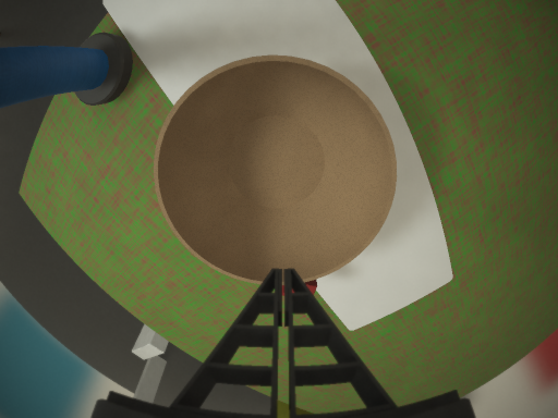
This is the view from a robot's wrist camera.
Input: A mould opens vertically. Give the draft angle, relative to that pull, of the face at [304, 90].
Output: 40 degrees.
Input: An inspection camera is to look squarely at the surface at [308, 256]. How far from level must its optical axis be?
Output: 21 degrees.
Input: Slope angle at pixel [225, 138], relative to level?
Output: 35 degrees.
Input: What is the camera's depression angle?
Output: 64 degrees.
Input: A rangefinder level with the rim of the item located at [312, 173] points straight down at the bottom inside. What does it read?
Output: 74 mm.
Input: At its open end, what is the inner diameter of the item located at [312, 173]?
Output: 202 mm.
